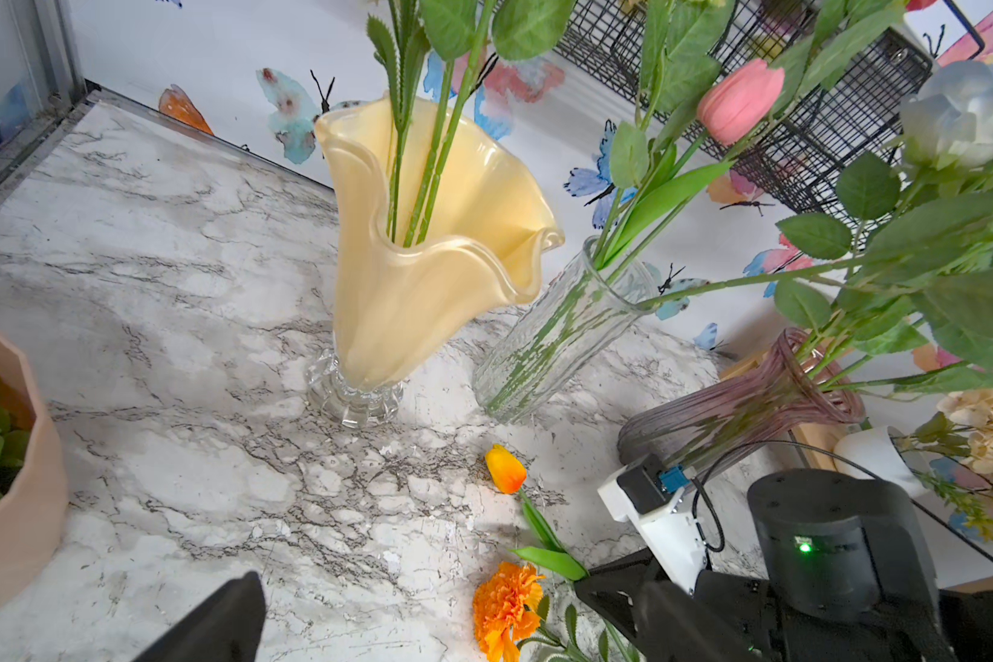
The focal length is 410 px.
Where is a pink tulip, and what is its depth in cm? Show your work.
Pixel: (736, 104)
Edges: (724, 80), (762, 118)
Apparent span = sqrt((762 - 724)**2 + (118 - 80)**2) = 54 px
True span ~ 3.3 cm
Depth = focal length * true span / apparent span = 410 * 3.3 / 54 = 25.1 cm
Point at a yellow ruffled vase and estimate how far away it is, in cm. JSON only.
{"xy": [410, 293], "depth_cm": 21.4}
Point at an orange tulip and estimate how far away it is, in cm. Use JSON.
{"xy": [507, 470], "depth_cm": 39.2}
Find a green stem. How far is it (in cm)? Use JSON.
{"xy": [414, 217], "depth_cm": 25.7}
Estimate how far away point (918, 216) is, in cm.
21.2
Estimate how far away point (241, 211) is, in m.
0.434
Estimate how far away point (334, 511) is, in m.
0.329
